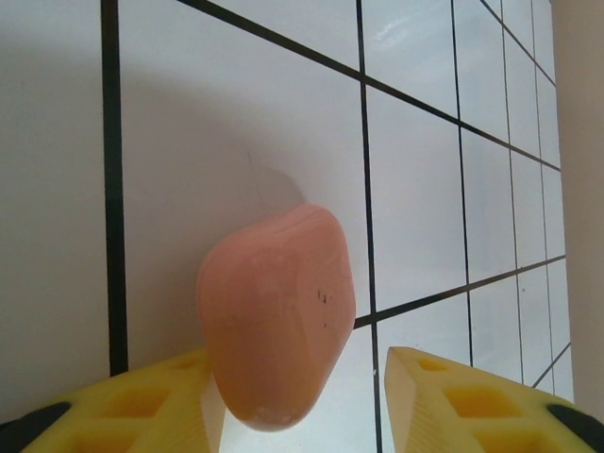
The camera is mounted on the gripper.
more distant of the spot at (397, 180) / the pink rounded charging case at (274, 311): spot at (397, 180)
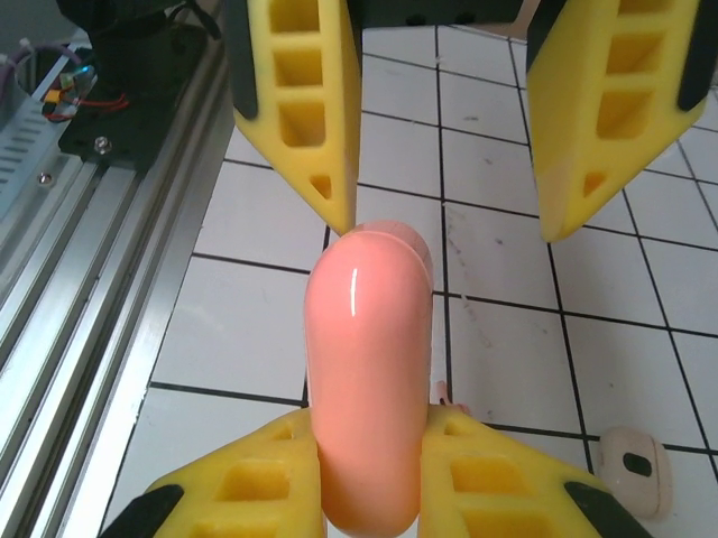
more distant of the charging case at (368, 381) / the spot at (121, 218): spot at (121, 218)
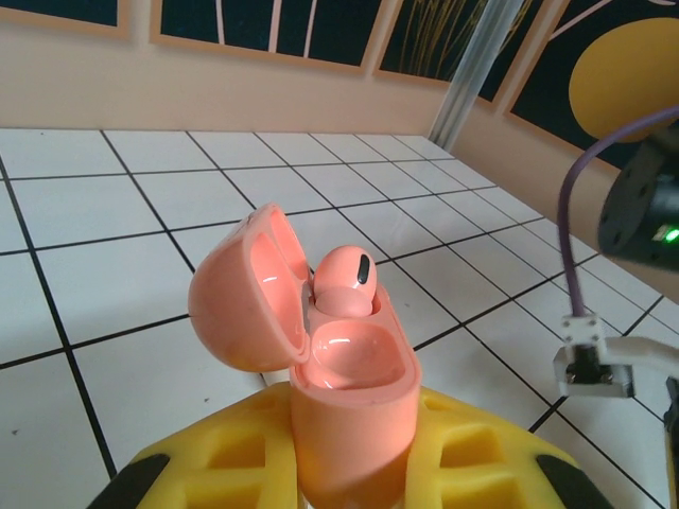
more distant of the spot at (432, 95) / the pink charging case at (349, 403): spot at (432, 95)
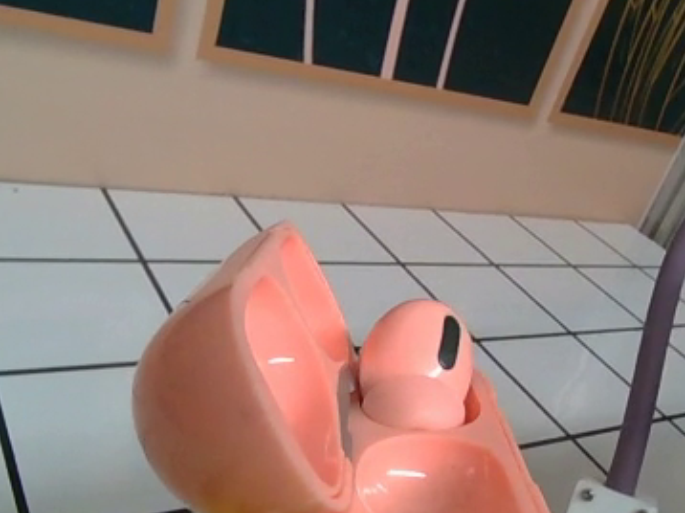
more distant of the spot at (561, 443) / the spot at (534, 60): spot at (534, 60)
